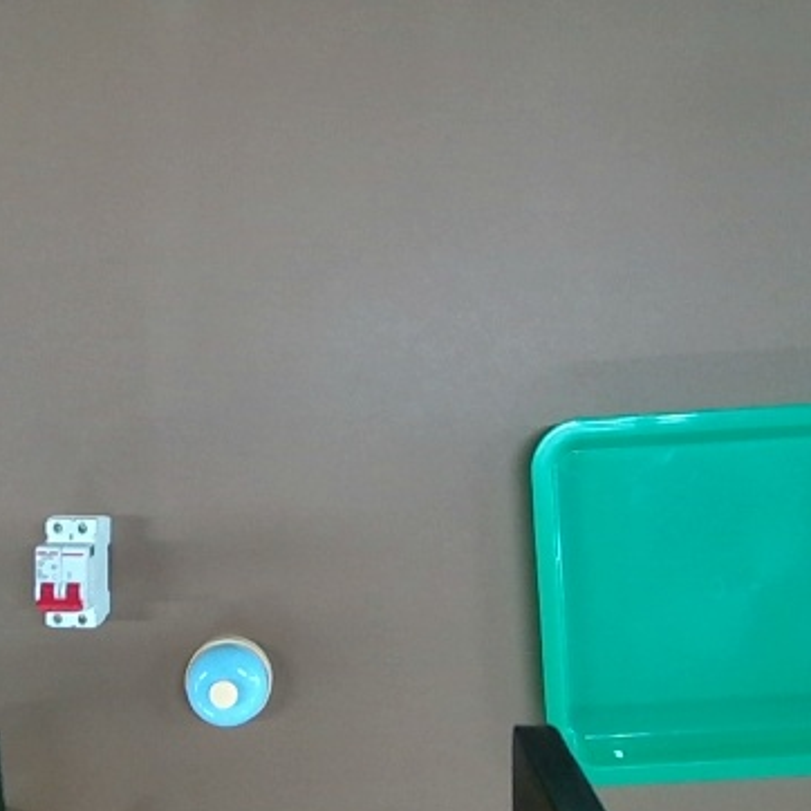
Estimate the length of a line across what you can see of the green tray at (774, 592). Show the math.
Physical size ≈ 26.3 cm
Edges: (763, 409), (785, 774)
Apparent size = √((785 − 763)² + (774 − 409)²) = 366 px
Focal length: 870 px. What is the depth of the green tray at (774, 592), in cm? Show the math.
Depth = focal length × physical size ÷ apparent size = 870 × 26.3 ÷ 366 = 62.5 cm
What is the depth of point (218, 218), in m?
0.653
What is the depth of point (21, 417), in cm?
65.7
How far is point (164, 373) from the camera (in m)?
0.654
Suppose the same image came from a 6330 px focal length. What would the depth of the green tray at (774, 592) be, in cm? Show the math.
Depth = focal length × physical size ÷ apparent size = 6330 × 26.3 ÷ 366 = 454.9 cm
